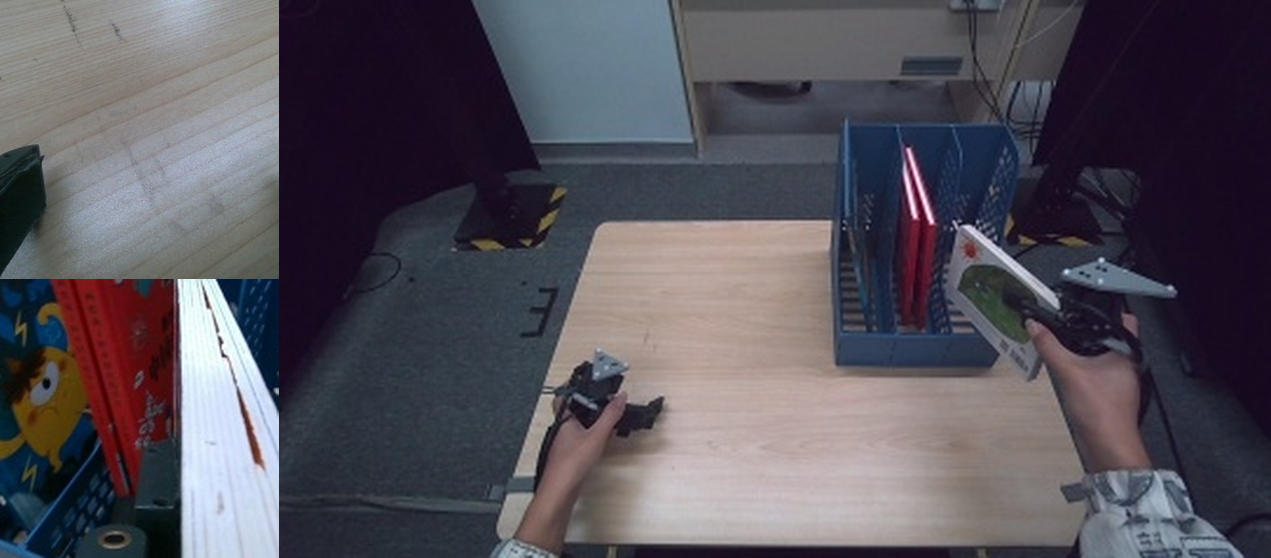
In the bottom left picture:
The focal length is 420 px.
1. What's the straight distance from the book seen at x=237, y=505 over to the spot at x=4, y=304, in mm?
241 mm
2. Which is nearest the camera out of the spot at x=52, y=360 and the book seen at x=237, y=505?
the book seen at x=237, y=505
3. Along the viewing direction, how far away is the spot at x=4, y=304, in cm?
27.1 cm
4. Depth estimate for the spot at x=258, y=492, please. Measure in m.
0.071 m
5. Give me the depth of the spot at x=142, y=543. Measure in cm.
7.7 cm
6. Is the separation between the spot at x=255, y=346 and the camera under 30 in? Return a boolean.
true
